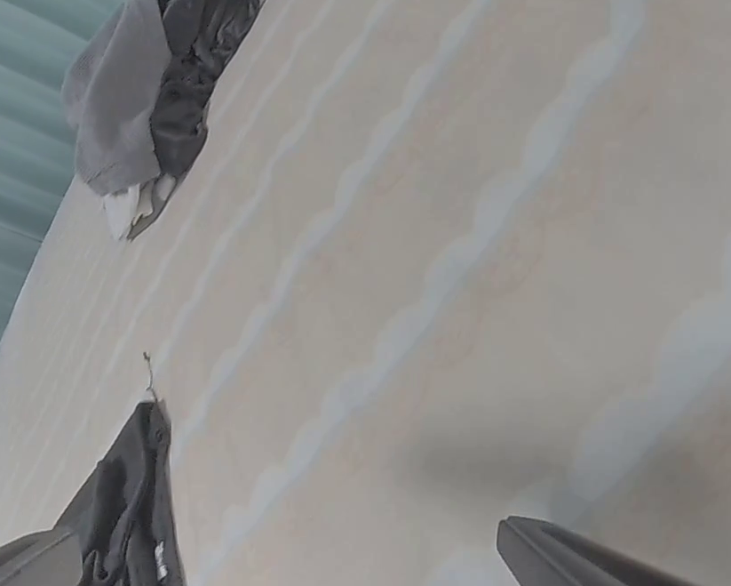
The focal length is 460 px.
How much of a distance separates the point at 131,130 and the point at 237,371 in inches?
10.37

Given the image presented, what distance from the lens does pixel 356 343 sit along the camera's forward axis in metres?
0.18

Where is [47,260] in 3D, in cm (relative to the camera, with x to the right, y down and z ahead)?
(-78.4, -8.7, 97.3)

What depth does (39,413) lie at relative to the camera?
0.53m

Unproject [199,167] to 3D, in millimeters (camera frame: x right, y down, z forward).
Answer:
(-138, -107, 366)

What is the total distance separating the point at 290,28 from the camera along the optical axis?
1.089ft

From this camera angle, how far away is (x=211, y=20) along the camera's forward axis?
0.40m

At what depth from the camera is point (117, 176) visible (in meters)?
0.35

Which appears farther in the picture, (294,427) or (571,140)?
(294,427)

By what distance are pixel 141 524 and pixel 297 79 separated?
29.6 cm

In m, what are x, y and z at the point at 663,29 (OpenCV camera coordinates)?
(0.098, -0.082, 0.127)

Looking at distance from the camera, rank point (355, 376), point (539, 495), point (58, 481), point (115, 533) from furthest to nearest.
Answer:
1. point (58, 481)
2. point (115, 533)
3. point (355, 376)
4. point (539, 495)

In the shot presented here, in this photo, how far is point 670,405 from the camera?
99mm

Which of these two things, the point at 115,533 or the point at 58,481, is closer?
the point at 115,533

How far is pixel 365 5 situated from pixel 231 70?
19.4 cm

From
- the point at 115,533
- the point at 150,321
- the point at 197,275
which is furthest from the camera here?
the point at 150,321

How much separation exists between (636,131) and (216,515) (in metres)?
0.22

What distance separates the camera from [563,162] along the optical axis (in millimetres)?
140

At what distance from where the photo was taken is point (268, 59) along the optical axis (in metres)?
0.34

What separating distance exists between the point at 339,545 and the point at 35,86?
171.4 centimetres

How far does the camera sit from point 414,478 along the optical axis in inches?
5.42

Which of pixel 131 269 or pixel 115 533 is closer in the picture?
pixel 115 533

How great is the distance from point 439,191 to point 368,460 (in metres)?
0.10
